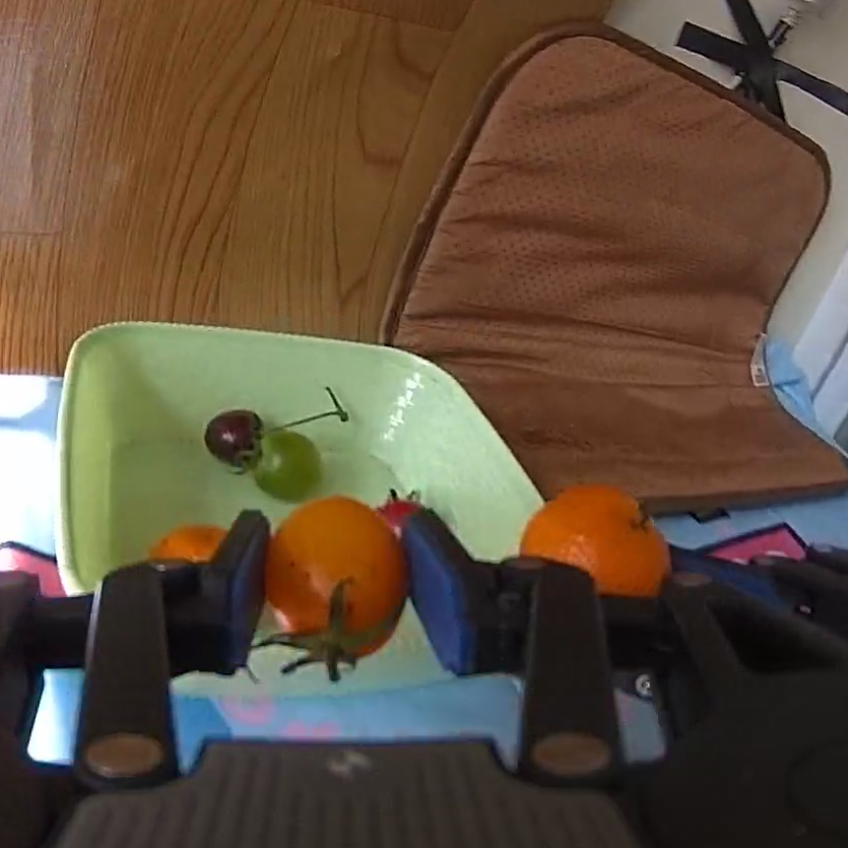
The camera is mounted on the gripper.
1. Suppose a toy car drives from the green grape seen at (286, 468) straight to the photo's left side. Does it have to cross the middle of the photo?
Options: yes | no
no
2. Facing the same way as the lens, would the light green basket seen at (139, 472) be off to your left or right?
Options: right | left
left
